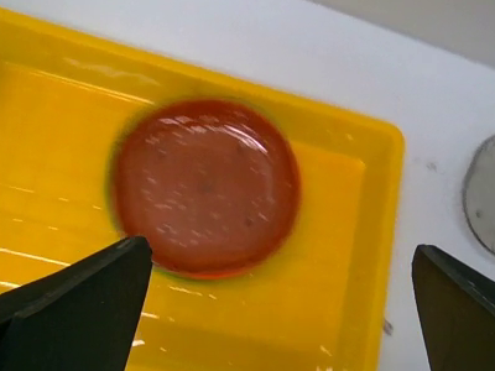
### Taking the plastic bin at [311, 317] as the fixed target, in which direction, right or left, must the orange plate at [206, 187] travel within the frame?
right

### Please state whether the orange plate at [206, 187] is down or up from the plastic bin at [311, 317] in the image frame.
up

